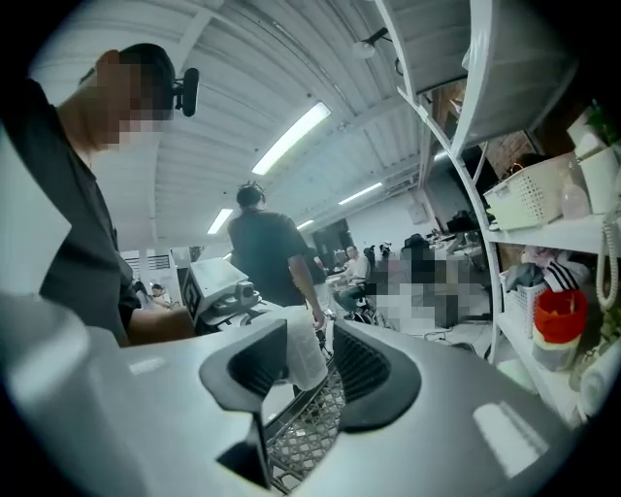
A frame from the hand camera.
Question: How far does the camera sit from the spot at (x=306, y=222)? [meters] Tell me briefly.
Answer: The camera sees the spot at (x=306, y=222) at a depth of 4.45m.

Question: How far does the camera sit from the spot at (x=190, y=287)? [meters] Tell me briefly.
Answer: The camera sees the spot at (x=190, y=287) at a depth of 0.17m.

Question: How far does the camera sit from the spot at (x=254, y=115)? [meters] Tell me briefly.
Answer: The camera sees the spot at (x=254, y=115) at a depth of 1.28m.

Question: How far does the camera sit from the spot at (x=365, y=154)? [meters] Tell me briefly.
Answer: The camera sees the spot at (x=365, y=154) at a depth of 2.52m.

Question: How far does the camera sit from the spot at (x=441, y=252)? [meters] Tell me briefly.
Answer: The camera sees the spot at (x=441, y=252) at a depth of 1.75m.

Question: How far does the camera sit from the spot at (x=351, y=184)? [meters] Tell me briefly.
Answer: The camera sees the spot at (x=351, y=184) at a depth of 3.66m.

